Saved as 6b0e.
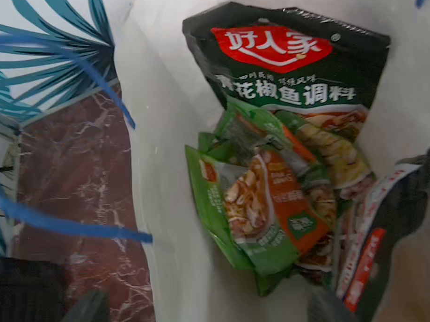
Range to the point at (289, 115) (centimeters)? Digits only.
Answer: 35
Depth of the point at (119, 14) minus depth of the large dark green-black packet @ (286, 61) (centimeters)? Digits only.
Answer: 23
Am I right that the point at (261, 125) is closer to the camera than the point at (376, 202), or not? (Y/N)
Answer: N.
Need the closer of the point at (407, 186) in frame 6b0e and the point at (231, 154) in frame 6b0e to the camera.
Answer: point at (407, 186) in frame 6b0e
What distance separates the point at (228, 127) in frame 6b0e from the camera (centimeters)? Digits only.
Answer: 42
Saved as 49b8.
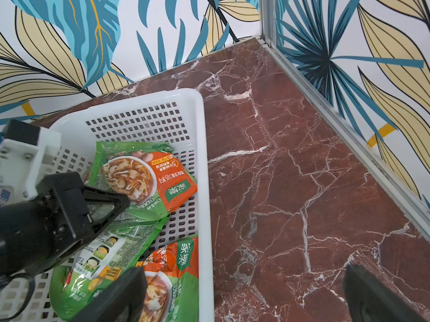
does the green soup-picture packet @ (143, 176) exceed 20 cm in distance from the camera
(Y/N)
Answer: Y.
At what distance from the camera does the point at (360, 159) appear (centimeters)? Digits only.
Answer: 34
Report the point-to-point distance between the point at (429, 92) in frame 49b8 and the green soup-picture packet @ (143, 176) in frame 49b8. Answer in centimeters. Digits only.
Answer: 44
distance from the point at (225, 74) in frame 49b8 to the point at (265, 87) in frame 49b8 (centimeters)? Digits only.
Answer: 12
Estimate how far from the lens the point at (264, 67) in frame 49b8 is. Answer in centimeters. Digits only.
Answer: 52
